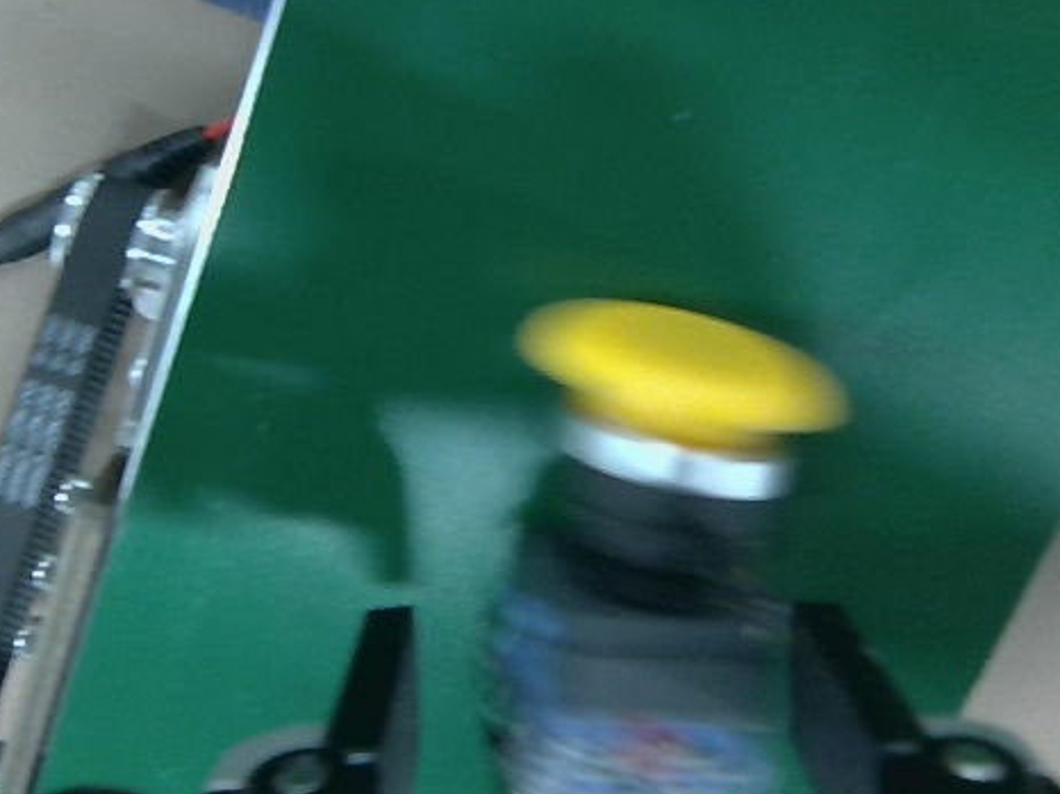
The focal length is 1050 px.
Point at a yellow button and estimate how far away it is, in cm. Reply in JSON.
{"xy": [676, 381], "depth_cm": 15.6}
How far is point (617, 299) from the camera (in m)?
0.165
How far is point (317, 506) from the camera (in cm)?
16.8
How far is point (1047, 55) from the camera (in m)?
0.162
